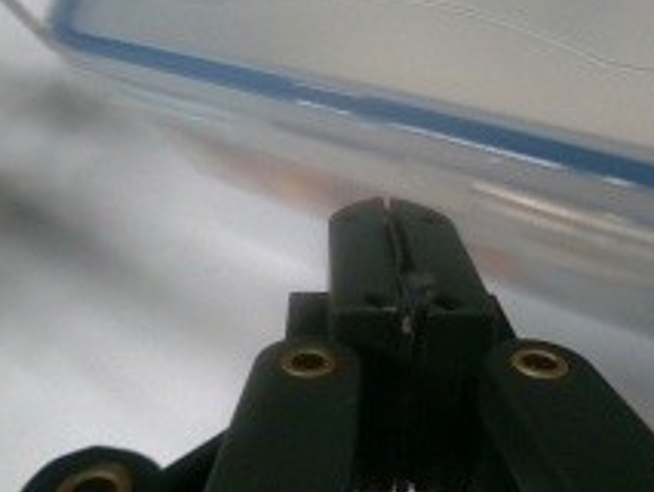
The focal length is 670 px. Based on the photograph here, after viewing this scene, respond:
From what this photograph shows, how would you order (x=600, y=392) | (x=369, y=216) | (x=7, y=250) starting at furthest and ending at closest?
(x=7, y=250) → (x=369, y=216) → (x=600, y=392)

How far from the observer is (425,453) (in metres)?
0.086

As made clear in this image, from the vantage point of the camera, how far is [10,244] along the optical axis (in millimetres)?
251

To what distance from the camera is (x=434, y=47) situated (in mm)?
208

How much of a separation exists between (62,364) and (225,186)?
0.079 m

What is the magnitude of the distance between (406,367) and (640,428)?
1.08 inches

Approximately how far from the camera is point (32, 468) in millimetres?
201

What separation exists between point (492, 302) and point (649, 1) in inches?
5.70

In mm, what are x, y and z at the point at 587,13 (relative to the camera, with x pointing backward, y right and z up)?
(-193, 76, 68)

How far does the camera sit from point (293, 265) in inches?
8.00

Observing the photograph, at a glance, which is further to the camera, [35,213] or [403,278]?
[35,213]

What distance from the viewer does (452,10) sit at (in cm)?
21.2

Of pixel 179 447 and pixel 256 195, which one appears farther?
pixel 256 195

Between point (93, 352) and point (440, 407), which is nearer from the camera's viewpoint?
point (440, 407)

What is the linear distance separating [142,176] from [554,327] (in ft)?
0.502

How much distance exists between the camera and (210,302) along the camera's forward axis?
20.7 cm

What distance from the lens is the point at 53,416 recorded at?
20.7 cm

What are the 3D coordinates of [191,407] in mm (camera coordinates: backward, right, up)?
(-192, -39, -46)

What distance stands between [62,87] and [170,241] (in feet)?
0.365

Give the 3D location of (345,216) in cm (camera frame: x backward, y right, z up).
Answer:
(-11.4, 0.3, 0.5)

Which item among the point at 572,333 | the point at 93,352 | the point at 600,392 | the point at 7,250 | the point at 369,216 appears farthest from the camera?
the point at 7,250

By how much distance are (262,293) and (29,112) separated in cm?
15.8

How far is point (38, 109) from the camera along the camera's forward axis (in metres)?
0.286
